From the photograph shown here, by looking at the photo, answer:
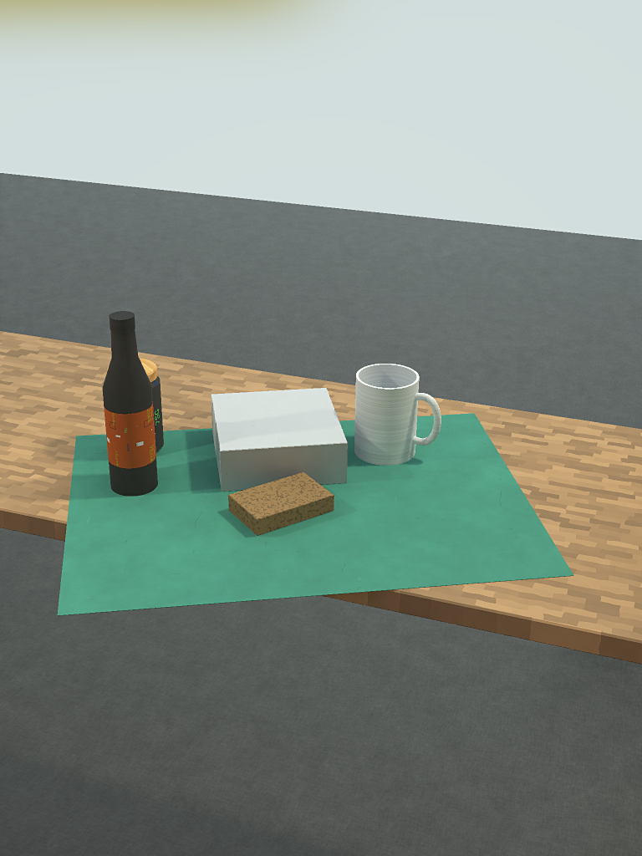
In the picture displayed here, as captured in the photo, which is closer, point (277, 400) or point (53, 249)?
point (277, 400)

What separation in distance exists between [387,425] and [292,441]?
0.435ft

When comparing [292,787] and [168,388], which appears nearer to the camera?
[168,388]

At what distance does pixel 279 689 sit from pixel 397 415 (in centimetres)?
124.0

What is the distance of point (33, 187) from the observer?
642.2 centimetres

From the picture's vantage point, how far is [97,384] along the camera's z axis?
1.73 meters

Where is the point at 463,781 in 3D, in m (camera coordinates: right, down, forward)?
(0.288, 0.715, 2.287)

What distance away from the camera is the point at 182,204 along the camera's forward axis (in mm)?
6134

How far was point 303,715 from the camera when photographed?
246.1 centimetres

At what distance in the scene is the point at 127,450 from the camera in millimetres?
1394

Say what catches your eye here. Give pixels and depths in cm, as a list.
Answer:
- bottle [129,413]: 137.2 cm
- mug [389,414]: 146.9 cm

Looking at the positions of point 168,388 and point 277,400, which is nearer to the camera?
point 277,400

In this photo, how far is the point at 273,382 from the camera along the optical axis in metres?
1.74

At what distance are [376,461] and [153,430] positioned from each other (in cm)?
30.0

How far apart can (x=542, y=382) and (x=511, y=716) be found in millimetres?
1822

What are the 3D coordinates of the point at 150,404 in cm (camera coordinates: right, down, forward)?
(-21.0, -2.9, 138.8)

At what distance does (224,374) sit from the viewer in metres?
1.77

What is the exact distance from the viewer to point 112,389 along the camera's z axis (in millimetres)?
1364
